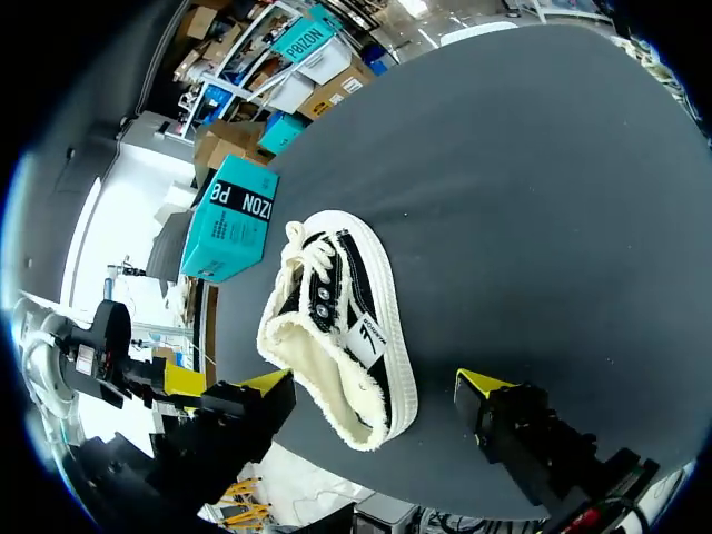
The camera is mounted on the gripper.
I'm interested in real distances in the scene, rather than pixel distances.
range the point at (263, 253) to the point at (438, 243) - 380 millimeters.
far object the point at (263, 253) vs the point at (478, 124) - The point at (263, 253).
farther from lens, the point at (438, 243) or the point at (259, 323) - The point at (259, 323).
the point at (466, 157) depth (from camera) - 209 millimeters.
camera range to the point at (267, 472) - 1666 millimeters.
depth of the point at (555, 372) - 129 millimeters.
